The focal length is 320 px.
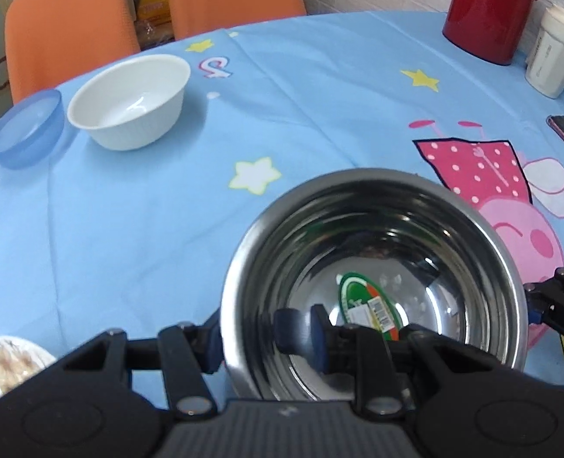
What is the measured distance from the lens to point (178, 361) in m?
0.078

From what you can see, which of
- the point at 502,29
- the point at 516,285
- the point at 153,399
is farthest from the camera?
the point at 502,29

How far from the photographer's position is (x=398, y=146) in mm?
262

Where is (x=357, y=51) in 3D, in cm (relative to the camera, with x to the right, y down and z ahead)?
(9.5, -22.7, 36.3)

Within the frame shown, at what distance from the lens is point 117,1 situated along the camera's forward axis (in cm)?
54.8

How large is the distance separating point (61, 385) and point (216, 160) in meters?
0.213

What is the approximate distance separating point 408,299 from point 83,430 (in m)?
0.159

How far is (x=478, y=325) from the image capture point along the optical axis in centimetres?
13.9

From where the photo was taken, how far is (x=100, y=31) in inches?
22.77

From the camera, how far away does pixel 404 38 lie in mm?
403

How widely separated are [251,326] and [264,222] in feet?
0.144

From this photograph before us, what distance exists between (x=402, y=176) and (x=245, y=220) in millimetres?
109

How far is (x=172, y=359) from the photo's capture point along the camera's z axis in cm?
7.9

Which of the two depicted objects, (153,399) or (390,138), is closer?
(153,399)

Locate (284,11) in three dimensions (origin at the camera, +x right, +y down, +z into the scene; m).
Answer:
(0.001, -0.620, 0.772)

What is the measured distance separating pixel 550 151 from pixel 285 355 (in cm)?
37.2

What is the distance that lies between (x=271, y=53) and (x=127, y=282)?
1.006 ft

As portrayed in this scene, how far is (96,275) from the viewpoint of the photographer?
0.630ft

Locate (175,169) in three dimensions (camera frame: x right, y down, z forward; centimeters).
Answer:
(-8.5, -4.7, 24.5)

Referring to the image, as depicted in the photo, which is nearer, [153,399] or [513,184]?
[153,399]

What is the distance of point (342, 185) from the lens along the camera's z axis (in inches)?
5.92

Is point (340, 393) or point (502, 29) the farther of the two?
point (502, 29)

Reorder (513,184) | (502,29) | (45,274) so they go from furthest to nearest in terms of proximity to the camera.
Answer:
1. (502,29)
2. (513,184)
3. (45,274)
